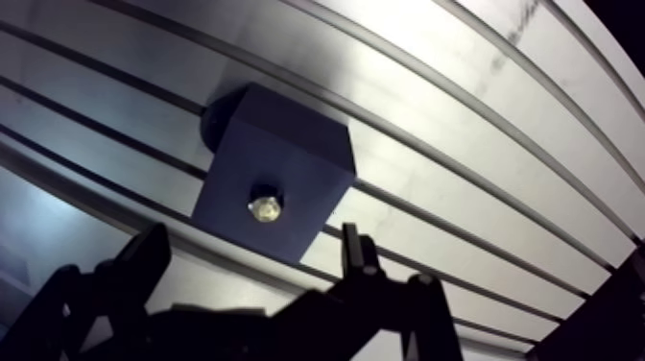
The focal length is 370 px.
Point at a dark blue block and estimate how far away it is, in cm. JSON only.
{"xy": [280, 147], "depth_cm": 19.1}
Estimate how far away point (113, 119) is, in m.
0.25
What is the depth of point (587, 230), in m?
0.31
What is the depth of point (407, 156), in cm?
27.0
